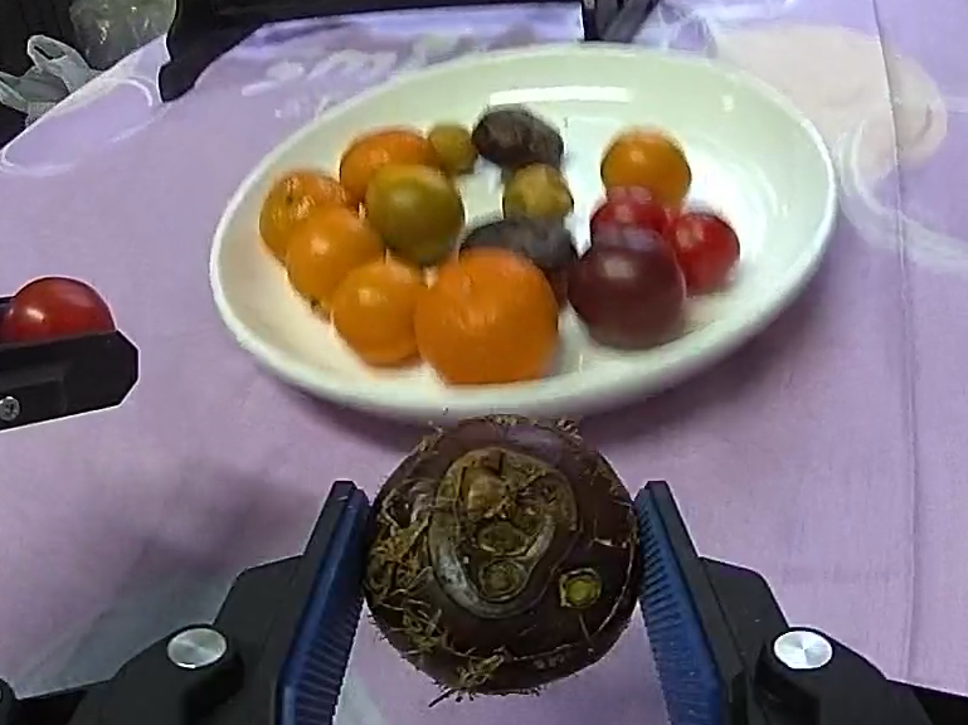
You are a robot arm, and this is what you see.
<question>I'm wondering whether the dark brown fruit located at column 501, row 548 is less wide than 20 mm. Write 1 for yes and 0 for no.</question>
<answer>0</answer>
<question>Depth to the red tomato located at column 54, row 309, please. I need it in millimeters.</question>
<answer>approx. 159 mm</answer>
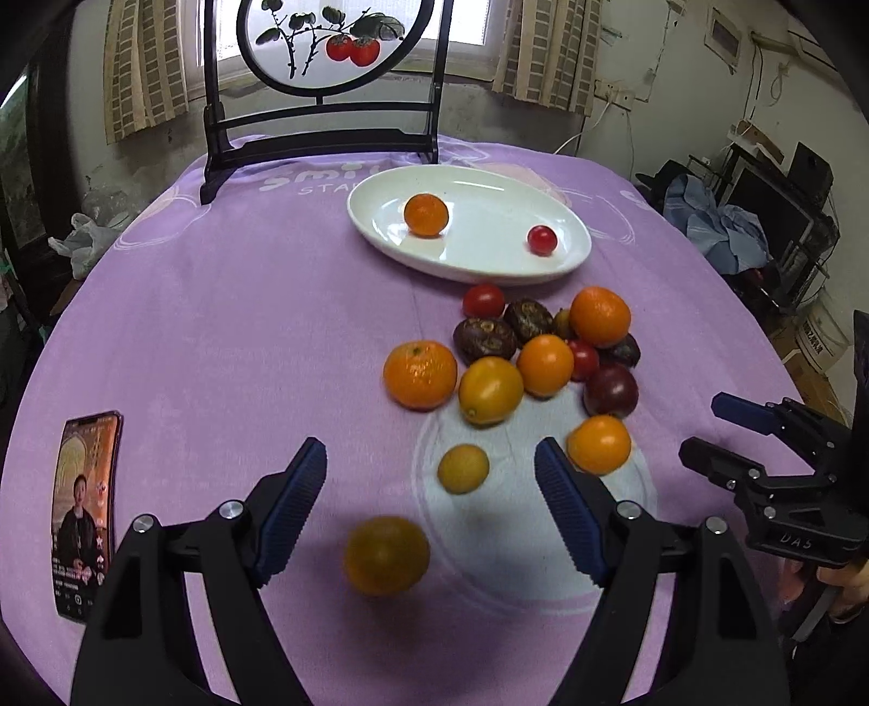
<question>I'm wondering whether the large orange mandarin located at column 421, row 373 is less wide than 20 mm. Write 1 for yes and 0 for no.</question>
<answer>0</answer>
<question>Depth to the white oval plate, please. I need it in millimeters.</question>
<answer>approx. 377 mm</answer>
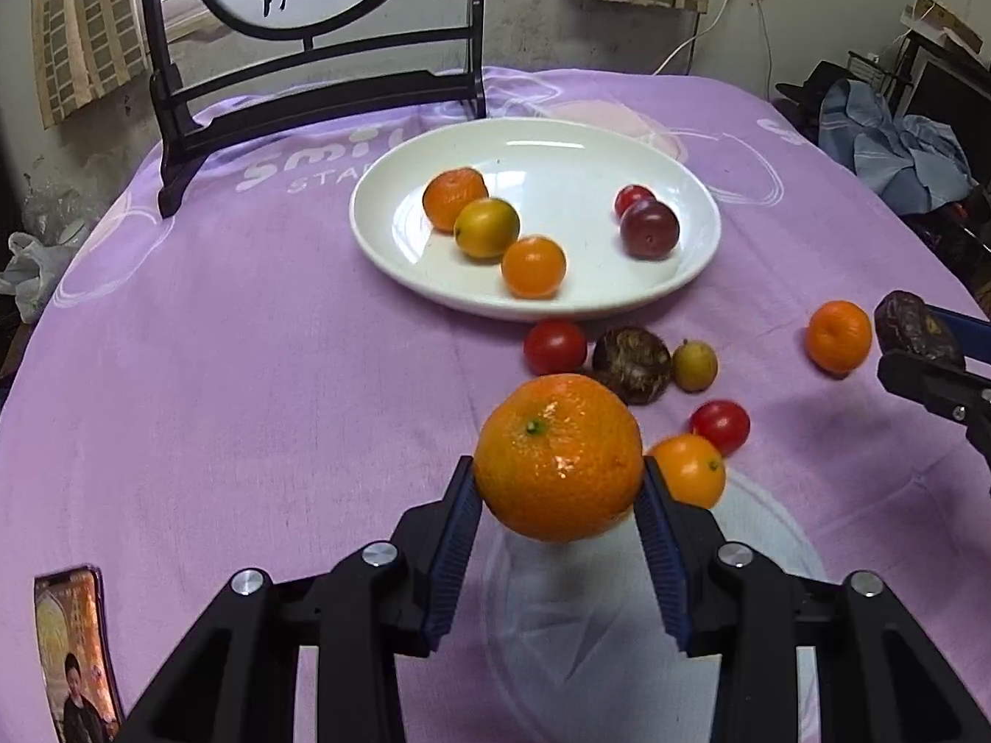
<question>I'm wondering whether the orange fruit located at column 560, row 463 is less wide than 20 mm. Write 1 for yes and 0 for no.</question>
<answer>0</answer>
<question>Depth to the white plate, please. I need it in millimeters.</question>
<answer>approx. 359 mm</answer>
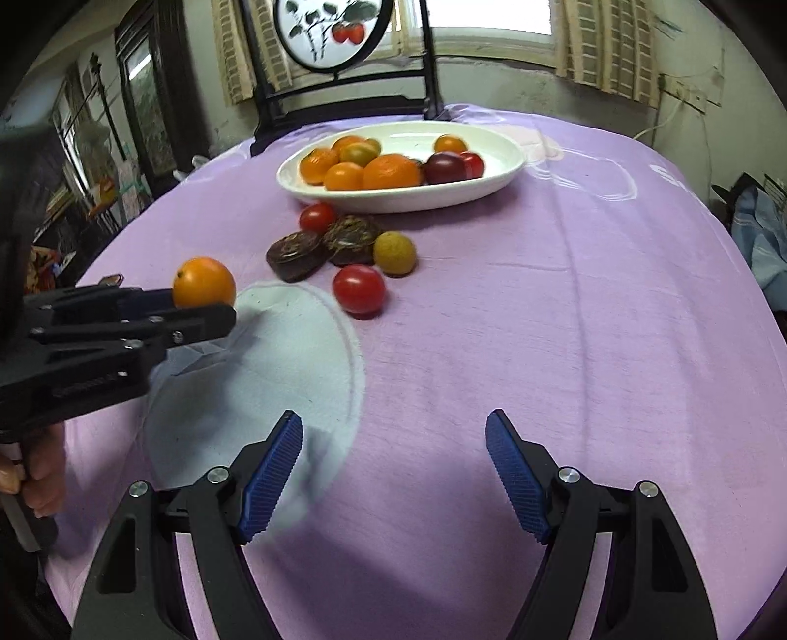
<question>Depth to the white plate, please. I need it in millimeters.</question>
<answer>approx. 342 mm</answer>
